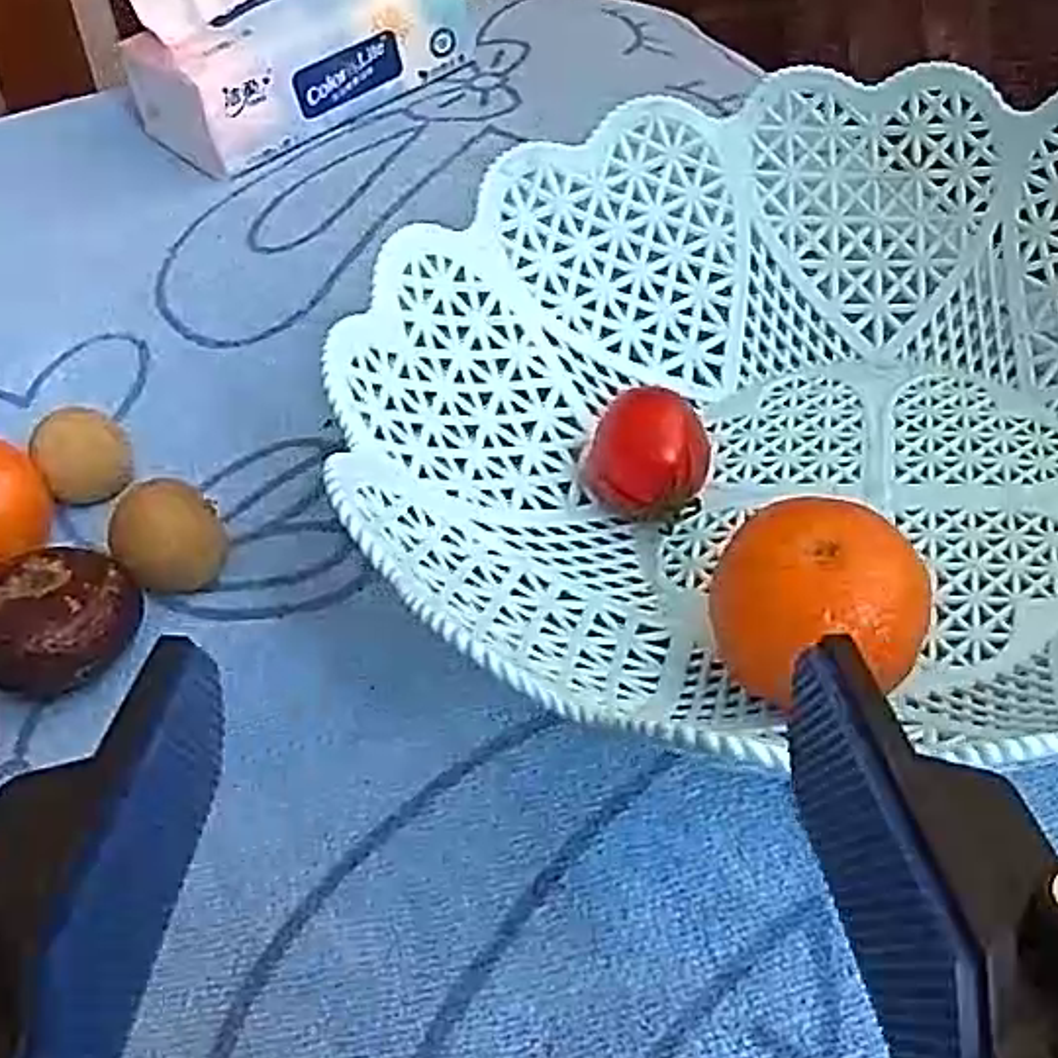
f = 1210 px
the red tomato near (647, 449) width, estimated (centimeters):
3
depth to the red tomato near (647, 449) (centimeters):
25
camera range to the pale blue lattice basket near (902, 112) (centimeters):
30
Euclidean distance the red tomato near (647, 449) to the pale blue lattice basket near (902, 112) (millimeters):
125
